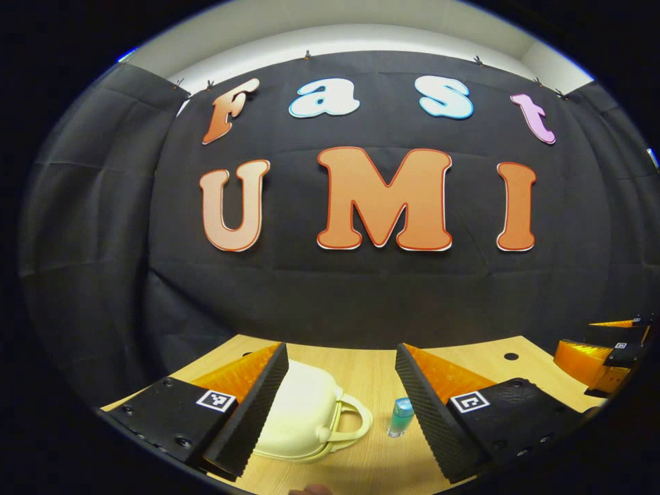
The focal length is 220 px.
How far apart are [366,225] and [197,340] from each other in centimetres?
85.0

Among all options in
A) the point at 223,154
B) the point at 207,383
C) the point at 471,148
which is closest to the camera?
the point at 207,383

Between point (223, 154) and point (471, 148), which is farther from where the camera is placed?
point (223, 154)

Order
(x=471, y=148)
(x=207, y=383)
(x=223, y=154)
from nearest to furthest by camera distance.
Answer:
(x=207, y=383), (x=471, y=148), (x=223, y=154)

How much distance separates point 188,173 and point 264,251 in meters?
0.498

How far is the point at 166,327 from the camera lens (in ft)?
2.233

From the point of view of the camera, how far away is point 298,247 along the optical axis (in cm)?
63.3

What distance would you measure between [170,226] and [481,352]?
1224 millimetres

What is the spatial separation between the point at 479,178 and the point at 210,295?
3.259ft

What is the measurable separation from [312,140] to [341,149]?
0.314 feet

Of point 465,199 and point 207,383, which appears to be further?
point 465,199

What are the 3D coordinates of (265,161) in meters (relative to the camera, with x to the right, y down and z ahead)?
(-0.203, -0.302, 0.612)

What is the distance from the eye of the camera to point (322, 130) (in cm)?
56.6

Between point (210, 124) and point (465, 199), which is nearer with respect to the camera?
point (465, 199)

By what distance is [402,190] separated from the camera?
549mm

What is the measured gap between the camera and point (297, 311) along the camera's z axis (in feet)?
2.201

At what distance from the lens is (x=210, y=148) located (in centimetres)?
66.0

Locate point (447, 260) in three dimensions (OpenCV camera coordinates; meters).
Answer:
(0.330, 0.039, 0.553)

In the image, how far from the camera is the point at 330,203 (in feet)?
1.944

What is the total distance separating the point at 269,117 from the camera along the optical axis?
1.950 feet

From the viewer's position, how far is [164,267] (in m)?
0.733

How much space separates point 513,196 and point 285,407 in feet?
2.585

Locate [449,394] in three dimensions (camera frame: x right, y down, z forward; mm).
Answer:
(52, 75, 66)
